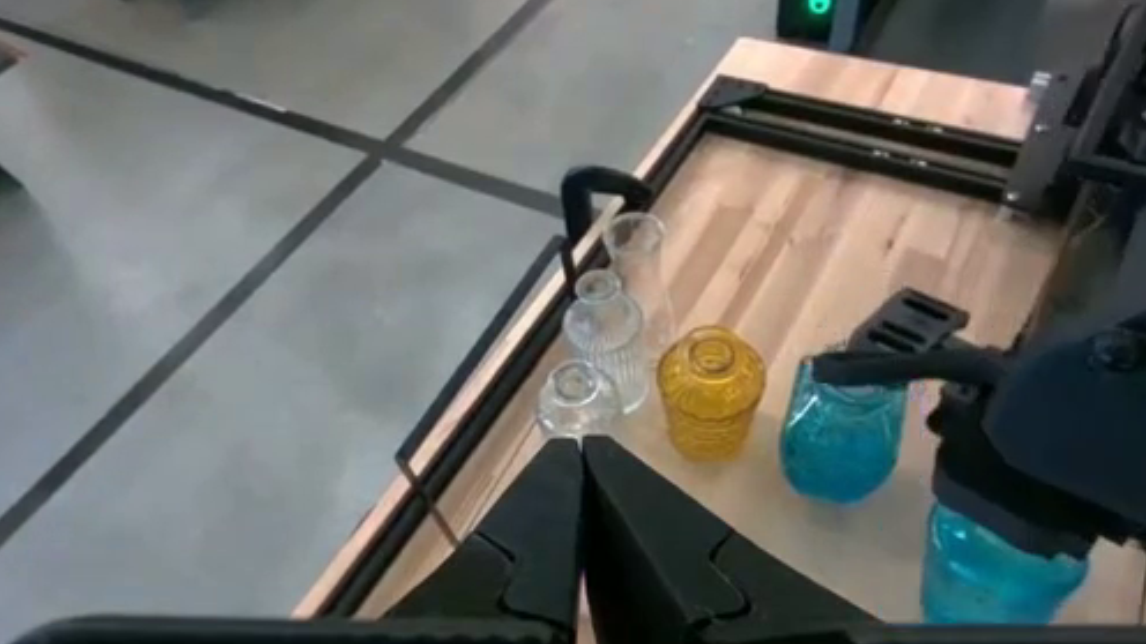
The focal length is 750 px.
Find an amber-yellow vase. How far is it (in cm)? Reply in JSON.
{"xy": [710, 372], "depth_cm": 48.8}
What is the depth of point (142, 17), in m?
3.247
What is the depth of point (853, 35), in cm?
204.6
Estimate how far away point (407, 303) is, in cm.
194.5
